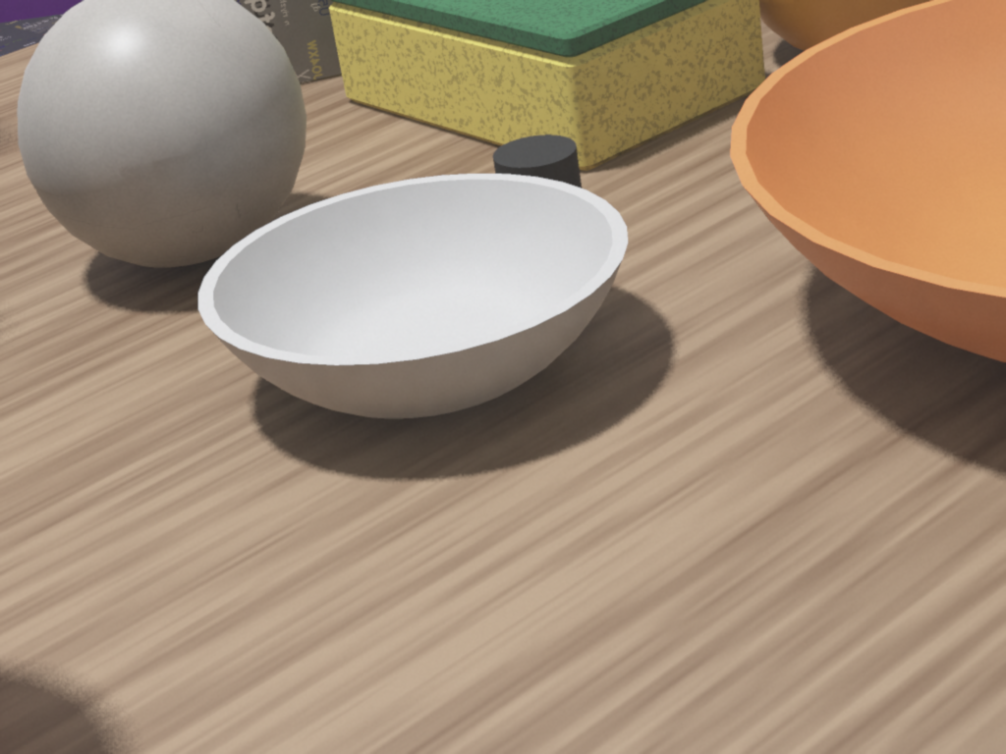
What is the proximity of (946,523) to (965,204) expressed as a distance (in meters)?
0.115

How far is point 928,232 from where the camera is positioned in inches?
15.57

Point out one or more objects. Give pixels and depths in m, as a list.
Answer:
- bowl (417, 291): 0.407 m

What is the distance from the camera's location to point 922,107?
16.51 inches

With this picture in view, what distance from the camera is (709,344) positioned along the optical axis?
1.245 ft

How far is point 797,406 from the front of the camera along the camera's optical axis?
13.89 inches

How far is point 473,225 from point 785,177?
0.070 metres

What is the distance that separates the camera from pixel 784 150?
0.388 meters

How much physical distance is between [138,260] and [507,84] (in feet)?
0.346

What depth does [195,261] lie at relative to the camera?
44.0 cm

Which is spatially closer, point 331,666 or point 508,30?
point 331,666

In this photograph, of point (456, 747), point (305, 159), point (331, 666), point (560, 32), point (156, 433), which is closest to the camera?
point (456, 747)

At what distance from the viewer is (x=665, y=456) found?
344 mm

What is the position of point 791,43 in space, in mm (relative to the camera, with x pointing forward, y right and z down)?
(508, 78, -90)

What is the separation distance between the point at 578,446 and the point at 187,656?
0.278 ft

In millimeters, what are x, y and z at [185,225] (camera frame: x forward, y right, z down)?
(422, -71, -34)

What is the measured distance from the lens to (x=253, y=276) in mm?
393

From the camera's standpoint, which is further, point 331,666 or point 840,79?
point 840,79
